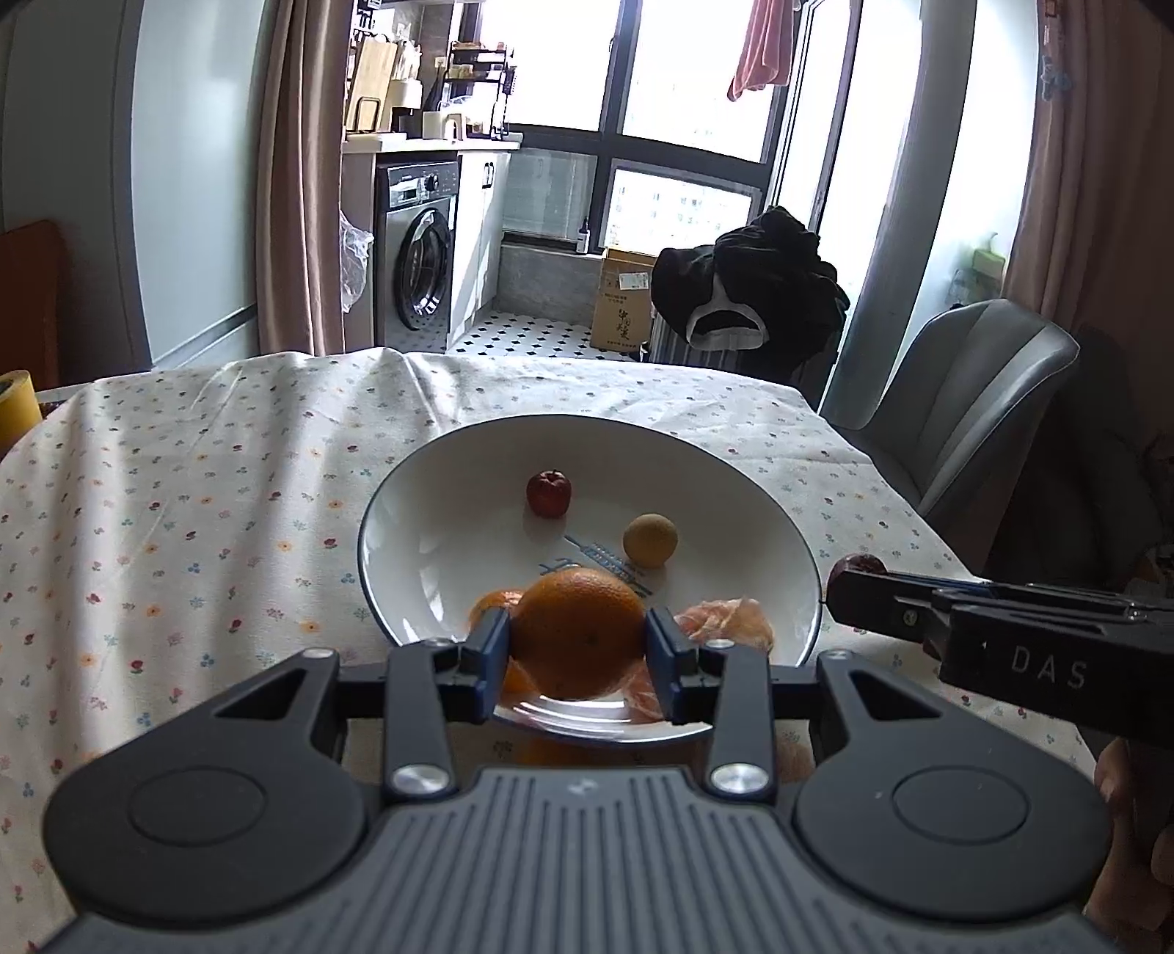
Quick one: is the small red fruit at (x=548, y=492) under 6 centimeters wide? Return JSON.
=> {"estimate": true}
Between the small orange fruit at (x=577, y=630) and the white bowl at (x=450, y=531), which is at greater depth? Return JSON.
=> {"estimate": "white bowl"}
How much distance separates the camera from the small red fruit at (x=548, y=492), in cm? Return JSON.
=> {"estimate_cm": 28.7}
